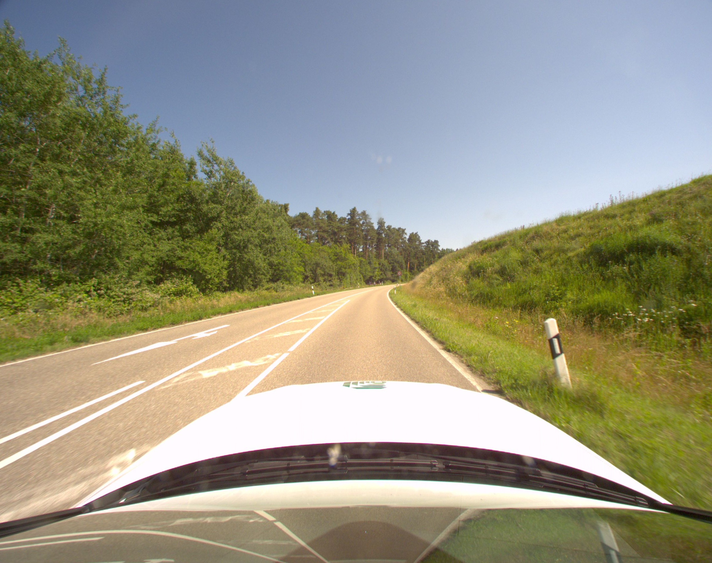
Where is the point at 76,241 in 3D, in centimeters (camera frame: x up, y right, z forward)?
(173, -1298, 1215)

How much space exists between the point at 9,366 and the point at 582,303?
54.9ft

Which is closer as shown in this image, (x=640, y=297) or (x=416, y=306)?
(x=640, y=297)

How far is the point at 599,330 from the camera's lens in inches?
372

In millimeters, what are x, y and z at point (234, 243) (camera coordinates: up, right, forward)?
(3418, -12158, 25646)

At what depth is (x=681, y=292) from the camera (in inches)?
344

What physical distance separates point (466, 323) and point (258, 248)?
25.1 m

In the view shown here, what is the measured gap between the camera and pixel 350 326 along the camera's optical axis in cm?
912

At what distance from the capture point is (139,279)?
15302 mm

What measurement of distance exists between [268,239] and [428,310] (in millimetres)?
27521

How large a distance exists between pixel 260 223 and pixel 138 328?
25.3 m

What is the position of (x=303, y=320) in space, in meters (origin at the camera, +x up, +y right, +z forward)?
(-1.59, -2.32, 10.69)

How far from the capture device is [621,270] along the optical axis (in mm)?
11007

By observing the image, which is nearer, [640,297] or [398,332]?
[398,332]

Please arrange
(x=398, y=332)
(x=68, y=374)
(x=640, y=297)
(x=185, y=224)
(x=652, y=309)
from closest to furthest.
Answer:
(x=68, y=374) → (x=398, y=332) → (x=652, y=309) → (x=640, y=297) → (x=185, y=224)

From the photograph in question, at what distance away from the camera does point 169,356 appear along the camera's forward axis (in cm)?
552

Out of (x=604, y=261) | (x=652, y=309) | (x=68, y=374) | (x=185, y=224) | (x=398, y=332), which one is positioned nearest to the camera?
(x=68, y=374)

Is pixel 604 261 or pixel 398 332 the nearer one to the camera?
pixel 398 332

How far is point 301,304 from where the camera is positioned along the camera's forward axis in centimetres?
1822

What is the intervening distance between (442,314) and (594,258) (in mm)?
8138

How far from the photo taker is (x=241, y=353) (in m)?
5.70

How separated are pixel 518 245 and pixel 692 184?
8921 millimetres

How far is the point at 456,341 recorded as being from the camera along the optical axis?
608 cm
